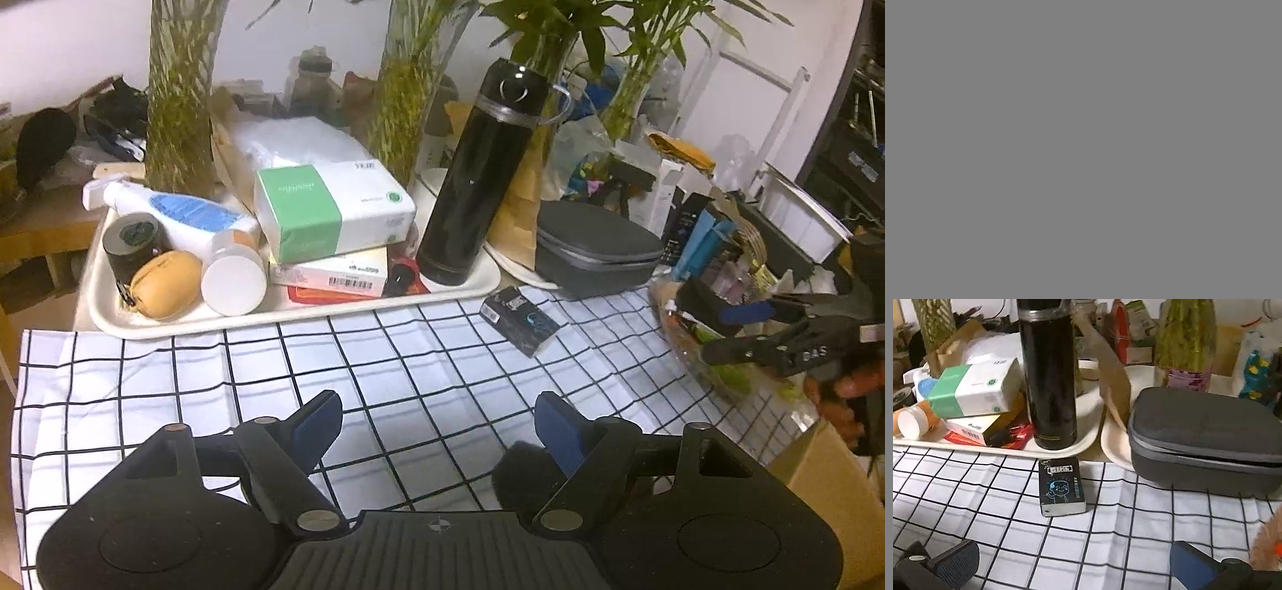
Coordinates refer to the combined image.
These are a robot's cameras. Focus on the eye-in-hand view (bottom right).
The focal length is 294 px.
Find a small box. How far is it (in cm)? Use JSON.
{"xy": [1061, 489], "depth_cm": 33.4}
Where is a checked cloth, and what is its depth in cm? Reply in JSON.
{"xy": [986, 497], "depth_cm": 36.5}
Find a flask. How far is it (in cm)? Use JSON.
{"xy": [1047, 365], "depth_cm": 33.4}
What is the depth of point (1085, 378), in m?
0.577
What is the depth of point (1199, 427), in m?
0.317
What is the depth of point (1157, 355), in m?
0.469
